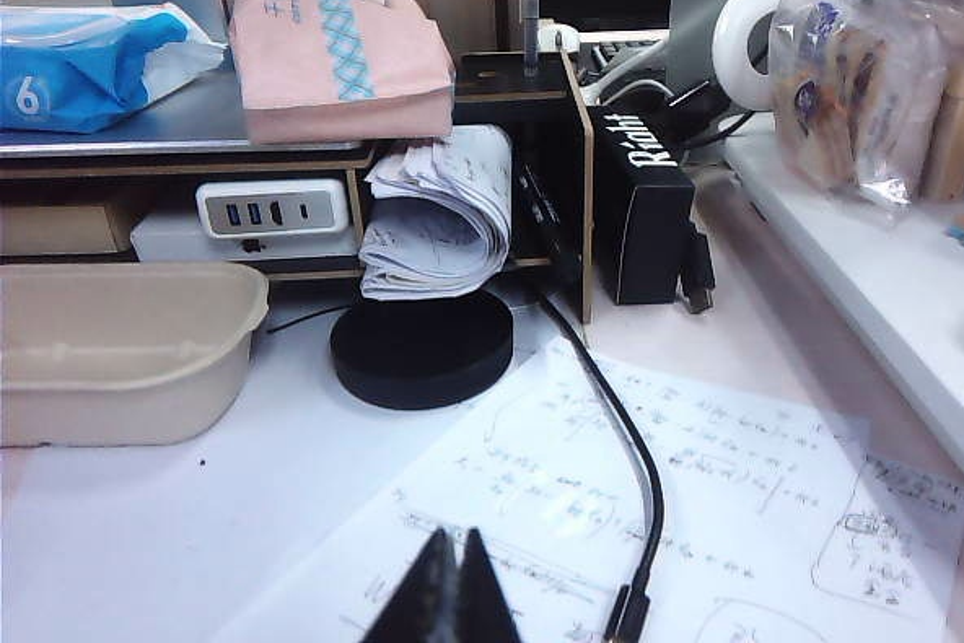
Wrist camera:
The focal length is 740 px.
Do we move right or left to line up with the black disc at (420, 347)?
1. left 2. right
1. left

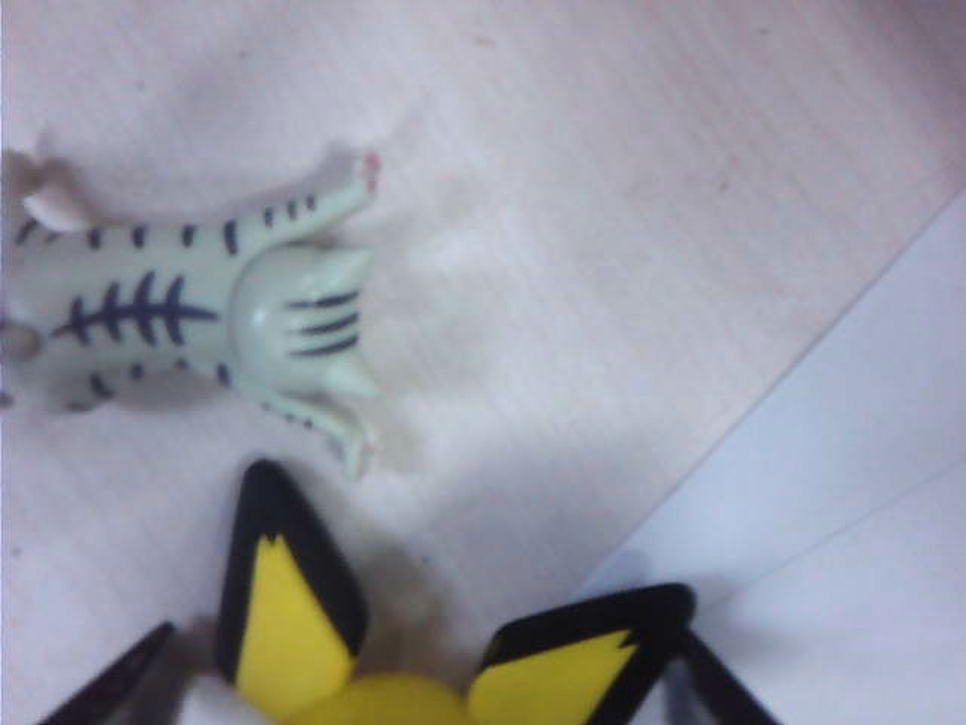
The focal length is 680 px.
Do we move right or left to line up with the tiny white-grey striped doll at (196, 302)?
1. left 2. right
1. left

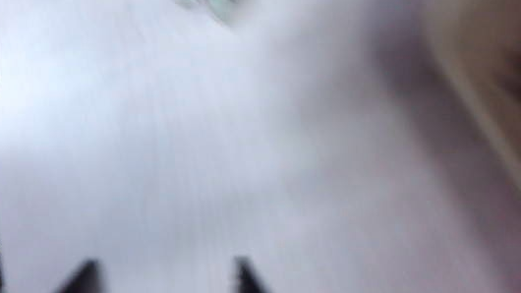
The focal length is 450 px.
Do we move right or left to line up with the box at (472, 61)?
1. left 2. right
2. right

